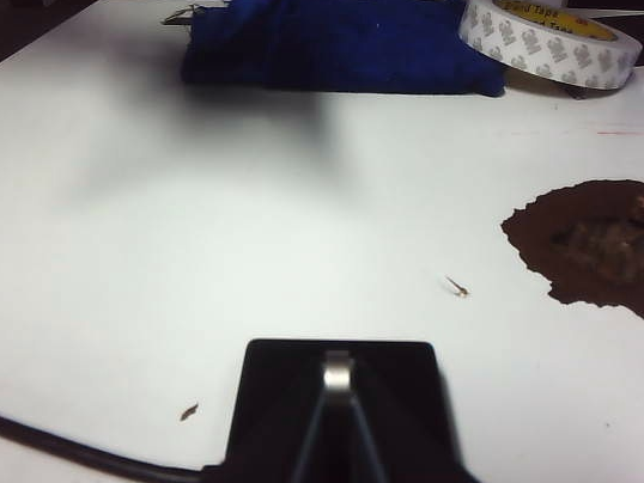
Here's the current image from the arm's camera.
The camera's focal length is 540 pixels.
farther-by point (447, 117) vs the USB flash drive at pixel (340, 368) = 21.0 centimetres
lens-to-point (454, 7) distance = 41.2 centimetres
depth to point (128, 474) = 13.0 centimetres
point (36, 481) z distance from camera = 13.1 centimetres
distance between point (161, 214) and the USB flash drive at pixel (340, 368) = 15.3 centimetres
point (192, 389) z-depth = 15.5 centimetres
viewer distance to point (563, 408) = 15.3 centimetres
